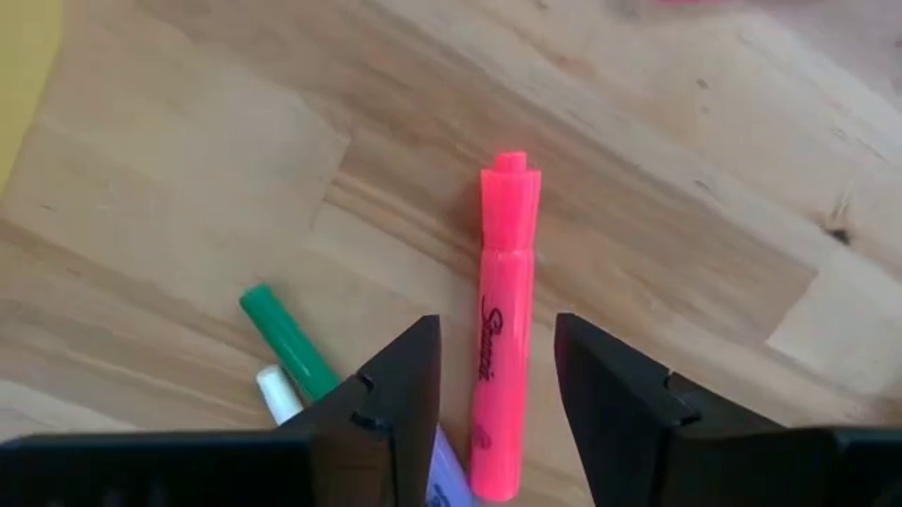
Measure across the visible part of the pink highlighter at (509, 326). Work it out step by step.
Physical span ~ 1.7 cm
Endpoints: (478, 325), (530, 327)
Span in pixels = sqrt((530 - 478)**2 + (327 - 325)**2) = 52 px
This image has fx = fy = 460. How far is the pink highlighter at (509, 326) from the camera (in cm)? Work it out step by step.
Depth = focal length * physical span / span in pixels = 460 * 1.7 / 52 = 15.0 cm
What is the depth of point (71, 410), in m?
0.16
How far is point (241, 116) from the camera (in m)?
0.14
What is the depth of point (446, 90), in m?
0.14
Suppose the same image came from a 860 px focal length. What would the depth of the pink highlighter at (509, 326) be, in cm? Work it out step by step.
Depth = focal length * physical span / span in pixels = 860 * 1.7 / 52 = 28.1 cm
